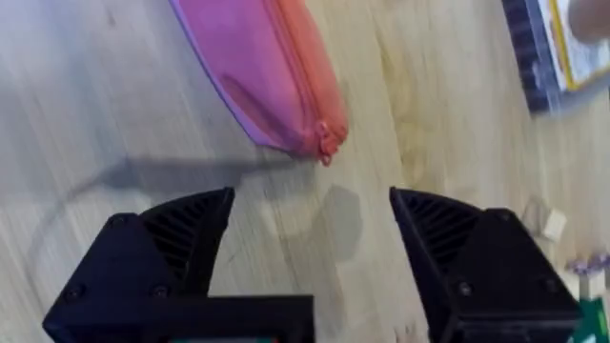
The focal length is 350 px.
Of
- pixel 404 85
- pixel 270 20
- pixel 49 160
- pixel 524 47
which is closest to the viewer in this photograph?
pixel 270 20

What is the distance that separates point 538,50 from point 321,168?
253 mm

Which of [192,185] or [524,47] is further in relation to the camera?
[524,47]

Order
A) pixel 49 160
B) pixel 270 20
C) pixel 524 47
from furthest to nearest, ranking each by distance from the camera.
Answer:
pixel 524 47 > pixel 49 160 > pixel 270 20

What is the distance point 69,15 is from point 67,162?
0.103 metres

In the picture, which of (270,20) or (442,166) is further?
(442,166)

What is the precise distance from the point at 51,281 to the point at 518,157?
1.505 ft

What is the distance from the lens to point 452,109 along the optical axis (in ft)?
1.173

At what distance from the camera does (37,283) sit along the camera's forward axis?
253 mm

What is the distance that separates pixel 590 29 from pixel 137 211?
0.449 metres

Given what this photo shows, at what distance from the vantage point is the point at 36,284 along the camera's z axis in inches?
9.94

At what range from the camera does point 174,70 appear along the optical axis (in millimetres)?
268

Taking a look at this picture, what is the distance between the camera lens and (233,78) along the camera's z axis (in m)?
0.224

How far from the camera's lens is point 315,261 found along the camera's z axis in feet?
1.063

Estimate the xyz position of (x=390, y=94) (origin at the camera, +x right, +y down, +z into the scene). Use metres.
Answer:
(0.077, -0.068, 0.332)

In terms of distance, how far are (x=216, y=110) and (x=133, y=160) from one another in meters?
0.073

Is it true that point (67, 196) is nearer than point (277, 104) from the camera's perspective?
No

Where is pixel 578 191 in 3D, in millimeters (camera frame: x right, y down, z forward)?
(335, 32, 433)

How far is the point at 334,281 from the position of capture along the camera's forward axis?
33.2 centimetres

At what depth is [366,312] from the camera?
1.141 feet

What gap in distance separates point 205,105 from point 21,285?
18.5 cm

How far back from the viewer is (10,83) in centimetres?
23.5

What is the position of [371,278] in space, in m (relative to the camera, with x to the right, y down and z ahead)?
(0.062, 0.112, 0.346)
